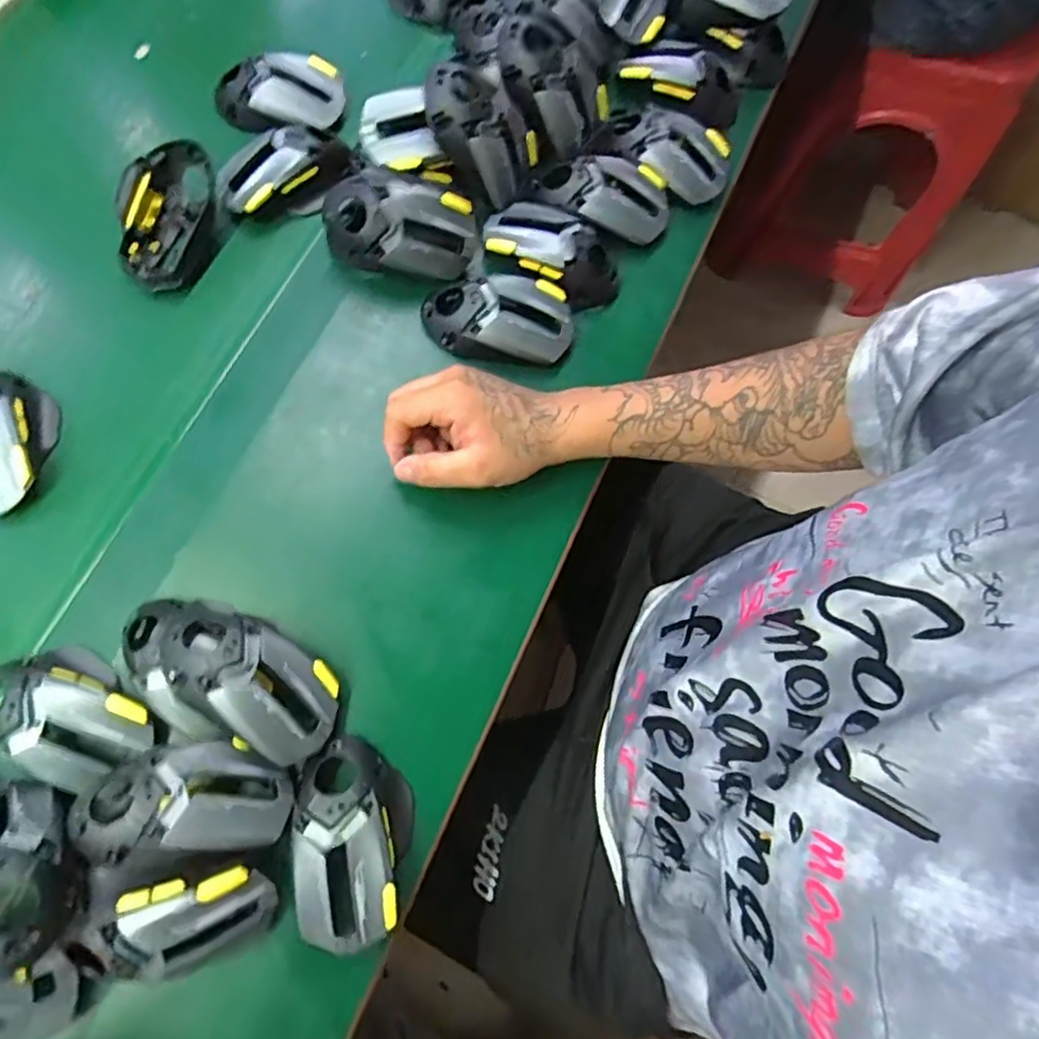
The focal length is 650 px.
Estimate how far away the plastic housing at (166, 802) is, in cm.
39.2
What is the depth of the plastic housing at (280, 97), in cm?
58.6
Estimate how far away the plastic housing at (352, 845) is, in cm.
42.0
